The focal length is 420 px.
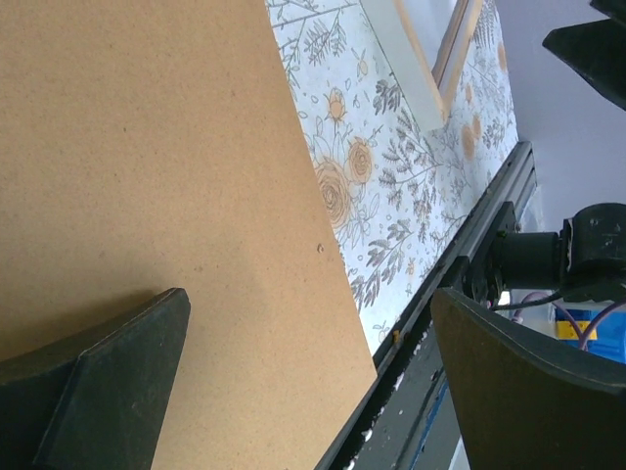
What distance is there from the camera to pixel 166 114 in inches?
6.25

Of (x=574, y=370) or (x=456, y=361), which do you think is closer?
(x=574, y=370)

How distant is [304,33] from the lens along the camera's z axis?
230 millimetres

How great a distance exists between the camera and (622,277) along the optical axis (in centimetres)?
36.4

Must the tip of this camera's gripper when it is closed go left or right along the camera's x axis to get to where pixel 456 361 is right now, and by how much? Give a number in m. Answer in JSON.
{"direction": "right", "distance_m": 0.043}

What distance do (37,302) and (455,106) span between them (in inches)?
15.48

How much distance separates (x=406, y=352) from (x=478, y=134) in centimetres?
28.5

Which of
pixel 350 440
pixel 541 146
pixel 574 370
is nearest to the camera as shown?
pixel 574 370

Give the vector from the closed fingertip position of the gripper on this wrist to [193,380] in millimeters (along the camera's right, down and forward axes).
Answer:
(-46, 36, 12)

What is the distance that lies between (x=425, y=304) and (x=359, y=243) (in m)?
0.108

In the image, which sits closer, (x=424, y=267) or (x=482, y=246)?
(x=424, y=267)

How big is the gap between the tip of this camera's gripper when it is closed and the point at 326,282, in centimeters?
8.0

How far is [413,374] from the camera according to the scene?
0.311m

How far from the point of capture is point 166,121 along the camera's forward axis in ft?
0.521

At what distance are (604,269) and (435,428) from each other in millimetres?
211

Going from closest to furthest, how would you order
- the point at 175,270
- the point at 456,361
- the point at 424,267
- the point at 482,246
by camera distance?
the point at 456,361 < the point at 175,270 < the point at 424,267 < the point at 482,246

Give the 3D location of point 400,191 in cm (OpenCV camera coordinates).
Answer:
(6.5, -3.2, 31.0)

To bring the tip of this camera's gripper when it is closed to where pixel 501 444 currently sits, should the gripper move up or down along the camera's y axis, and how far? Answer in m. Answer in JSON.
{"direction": "down", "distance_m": 0.027}

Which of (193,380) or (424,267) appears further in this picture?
(424,267)

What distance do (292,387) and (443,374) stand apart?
0.657ft

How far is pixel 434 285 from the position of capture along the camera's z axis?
0.352 m

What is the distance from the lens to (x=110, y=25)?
144mm

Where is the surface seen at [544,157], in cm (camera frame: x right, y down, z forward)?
(38.7, -13.0, 69.3)

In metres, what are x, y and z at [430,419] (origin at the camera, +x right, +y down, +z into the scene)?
(0.093, 0.145, 0.327)

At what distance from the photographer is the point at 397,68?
0.306m

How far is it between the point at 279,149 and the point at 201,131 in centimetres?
4.5

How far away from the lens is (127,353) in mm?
99
